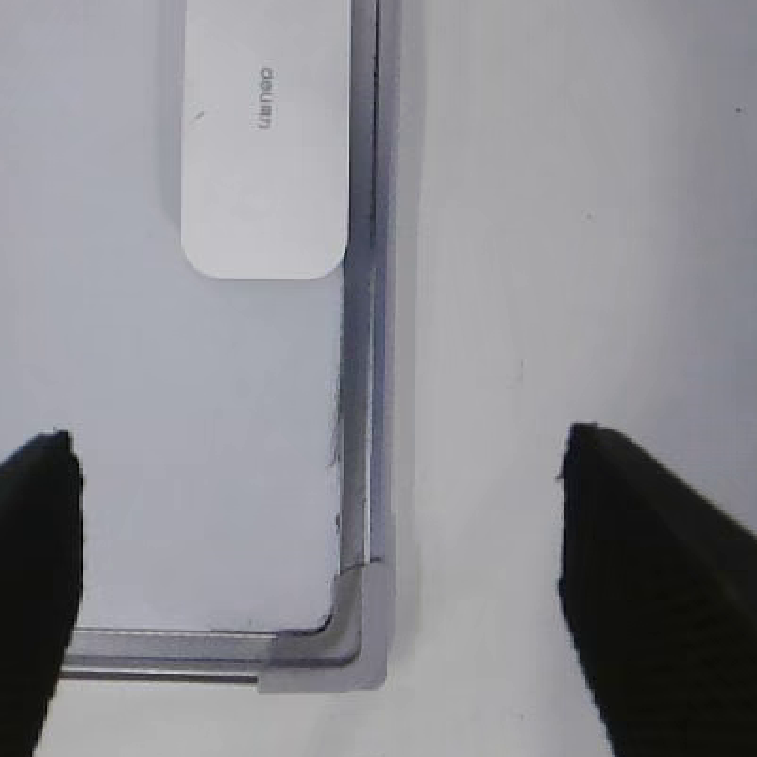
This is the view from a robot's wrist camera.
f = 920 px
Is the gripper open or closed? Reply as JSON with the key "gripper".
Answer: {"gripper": "open"}
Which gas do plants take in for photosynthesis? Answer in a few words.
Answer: Carbon dioxide.
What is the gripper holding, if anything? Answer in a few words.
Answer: Nothing.
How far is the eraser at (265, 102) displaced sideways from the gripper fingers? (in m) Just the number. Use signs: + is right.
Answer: -0.016
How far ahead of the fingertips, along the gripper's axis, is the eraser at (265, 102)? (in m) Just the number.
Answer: 0.250
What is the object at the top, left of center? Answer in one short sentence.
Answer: It is a white, rounded rectangular object that looks like a whiteboard eraser.
